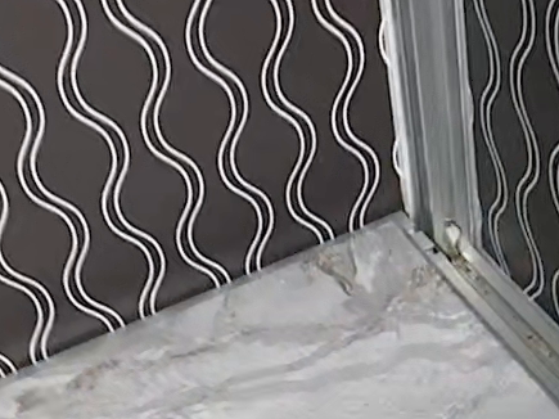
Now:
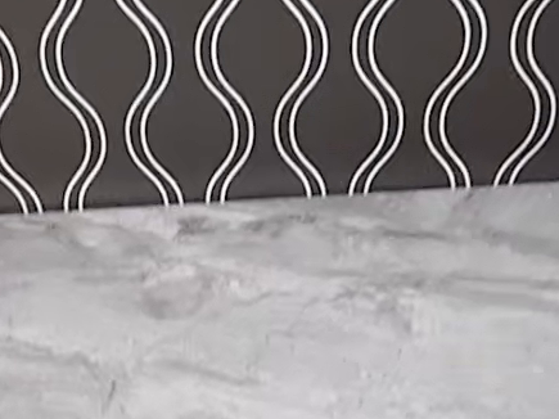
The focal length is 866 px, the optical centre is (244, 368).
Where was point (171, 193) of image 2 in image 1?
[4, 366]
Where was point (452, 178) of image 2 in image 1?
[214, 278]
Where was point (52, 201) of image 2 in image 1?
out of view
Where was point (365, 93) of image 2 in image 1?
[127, 244]
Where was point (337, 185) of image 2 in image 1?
[130, 314]
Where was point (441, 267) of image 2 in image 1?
[216, 377]
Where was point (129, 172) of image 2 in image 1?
out of view
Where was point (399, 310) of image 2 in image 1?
out of view
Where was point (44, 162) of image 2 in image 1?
out of view
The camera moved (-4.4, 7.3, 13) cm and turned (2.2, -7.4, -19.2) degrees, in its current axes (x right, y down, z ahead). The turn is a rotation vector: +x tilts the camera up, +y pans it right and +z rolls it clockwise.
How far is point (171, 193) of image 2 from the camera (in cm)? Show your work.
In image 1: (4, 366)
Lens distortion: small, but non-square pixels can throw off triangulation
Estimated depth ~ 49.6 cm
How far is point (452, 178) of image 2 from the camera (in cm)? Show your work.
In image 1: (214, 278)
Lens distortion: small, but non-square pixels can throw off triangulation
Estimated depth ~ 49.0 cm
